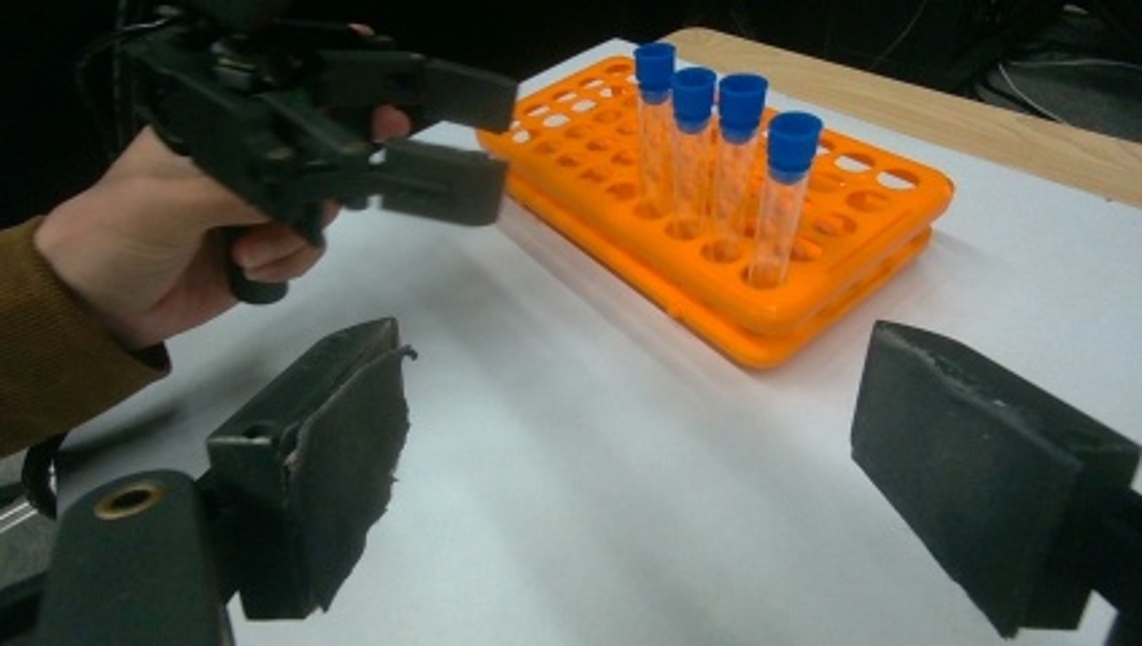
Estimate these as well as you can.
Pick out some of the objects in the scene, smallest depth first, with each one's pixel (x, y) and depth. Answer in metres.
blue-capped test tube: [793, 138]; 0.182 m
blue-capped test tube: [739, 98]; 0.194 m
blue-capped test tube: [693, 90]; 0.206 m
blue-capped test tube: [655, 63]; 0.225 m
orange test tube rack: [569, 149]; 0.331 m

